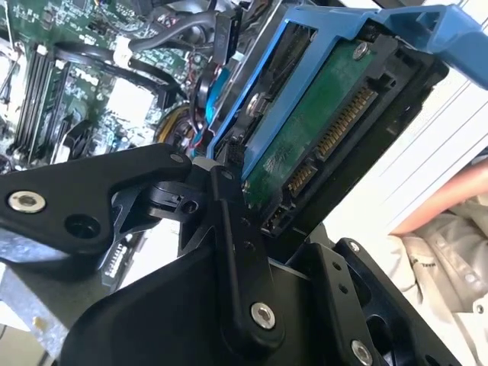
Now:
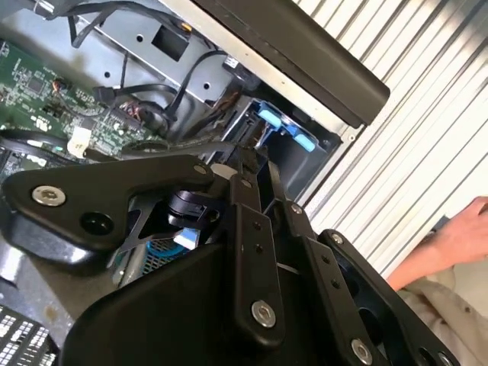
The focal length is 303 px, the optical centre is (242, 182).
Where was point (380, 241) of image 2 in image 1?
[425, 157]
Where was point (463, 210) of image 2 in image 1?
out of view
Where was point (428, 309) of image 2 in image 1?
[476, 232]
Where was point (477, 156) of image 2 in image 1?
out of view
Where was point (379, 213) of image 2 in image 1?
[427, 128]
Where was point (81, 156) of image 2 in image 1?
[126, 66]
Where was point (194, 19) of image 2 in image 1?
out of view
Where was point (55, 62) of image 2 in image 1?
out of view
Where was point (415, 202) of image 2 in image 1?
[472, 115]
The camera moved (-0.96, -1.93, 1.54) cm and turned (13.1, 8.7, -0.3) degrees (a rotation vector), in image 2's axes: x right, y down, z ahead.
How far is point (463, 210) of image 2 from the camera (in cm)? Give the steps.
Same point in image 1: out of view, so can't triangulate
Depth by eye ≈ 57.7 cm
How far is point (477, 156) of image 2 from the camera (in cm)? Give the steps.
Same point in image 1: out of view, so can't triangulate
Depth by eye ≈ 42.0 cm
